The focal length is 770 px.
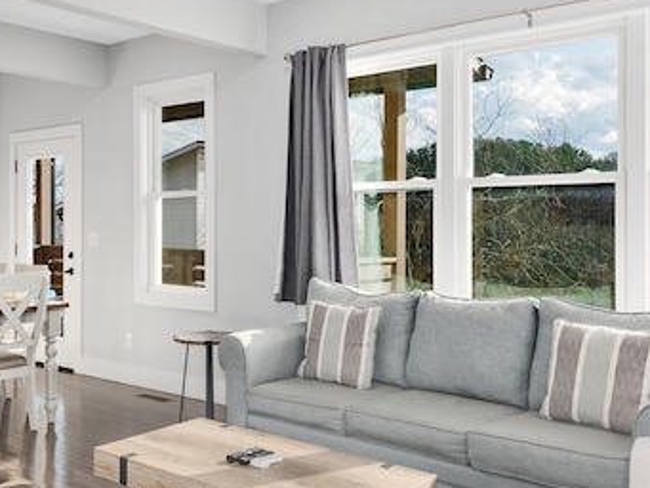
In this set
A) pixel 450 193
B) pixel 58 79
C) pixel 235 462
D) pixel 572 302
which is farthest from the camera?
pixel 58 79

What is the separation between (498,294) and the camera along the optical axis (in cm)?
452

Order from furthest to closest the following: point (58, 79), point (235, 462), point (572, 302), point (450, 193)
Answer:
point (58, 79)
point (450, 193)
point (572, 302)
point (235, 462)

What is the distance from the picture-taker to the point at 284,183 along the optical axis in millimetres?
5179

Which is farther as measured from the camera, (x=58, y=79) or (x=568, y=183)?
(x=58, y=79)

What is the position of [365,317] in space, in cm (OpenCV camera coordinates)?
(20, 38, 415)

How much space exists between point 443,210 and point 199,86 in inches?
85.0

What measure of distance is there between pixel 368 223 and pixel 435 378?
1.33 m

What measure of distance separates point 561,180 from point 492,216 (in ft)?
1.39

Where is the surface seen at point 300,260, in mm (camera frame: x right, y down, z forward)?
(-165, 100, 4918)

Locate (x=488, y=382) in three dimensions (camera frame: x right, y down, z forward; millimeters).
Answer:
(764, 653, 3819)

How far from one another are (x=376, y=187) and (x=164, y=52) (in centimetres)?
215

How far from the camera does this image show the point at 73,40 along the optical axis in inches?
237

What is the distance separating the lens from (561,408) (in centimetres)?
346

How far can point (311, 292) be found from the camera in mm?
4571

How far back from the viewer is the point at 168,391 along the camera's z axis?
19.2ft

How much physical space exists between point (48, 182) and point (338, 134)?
3375 millimetres

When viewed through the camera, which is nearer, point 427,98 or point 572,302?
point 572,302

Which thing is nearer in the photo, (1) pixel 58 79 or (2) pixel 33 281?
(2) pixel 33 281

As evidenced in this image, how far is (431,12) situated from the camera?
15.1 ft

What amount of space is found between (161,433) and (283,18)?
10.3 feet

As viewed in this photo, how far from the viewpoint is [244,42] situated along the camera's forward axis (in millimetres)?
5134

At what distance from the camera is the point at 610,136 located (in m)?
4.17
